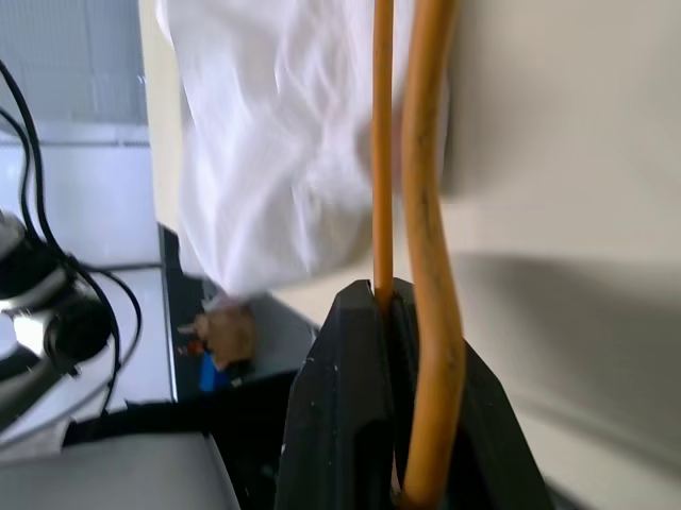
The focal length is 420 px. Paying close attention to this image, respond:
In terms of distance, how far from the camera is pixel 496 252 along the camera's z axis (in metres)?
0.116

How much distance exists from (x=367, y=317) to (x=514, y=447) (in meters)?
0.028

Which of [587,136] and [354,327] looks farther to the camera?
[587,136]

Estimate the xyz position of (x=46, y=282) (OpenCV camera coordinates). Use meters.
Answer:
(-0.246, 0.024, 0.349)

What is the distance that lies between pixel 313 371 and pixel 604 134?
0.269ft

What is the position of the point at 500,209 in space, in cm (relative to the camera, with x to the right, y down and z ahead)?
(4.4, -1.2, 11.4)

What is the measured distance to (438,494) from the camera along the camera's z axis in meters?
0.056

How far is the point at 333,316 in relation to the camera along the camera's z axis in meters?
0.073

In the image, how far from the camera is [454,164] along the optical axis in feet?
0.410

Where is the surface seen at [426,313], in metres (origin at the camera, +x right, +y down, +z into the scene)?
(0.013, 0.009, 0.063)

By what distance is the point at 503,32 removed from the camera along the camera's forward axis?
109 mm

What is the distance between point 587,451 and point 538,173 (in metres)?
0.069

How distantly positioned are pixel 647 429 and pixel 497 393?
5.5 cm

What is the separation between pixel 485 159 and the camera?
117mm

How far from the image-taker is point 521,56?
10.5cm

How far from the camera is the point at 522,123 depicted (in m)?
0.107

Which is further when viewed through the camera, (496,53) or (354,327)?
(496,53)

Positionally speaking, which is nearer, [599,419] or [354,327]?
[354,327]

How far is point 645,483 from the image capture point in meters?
0.093

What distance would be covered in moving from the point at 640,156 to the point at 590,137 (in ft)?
0.037
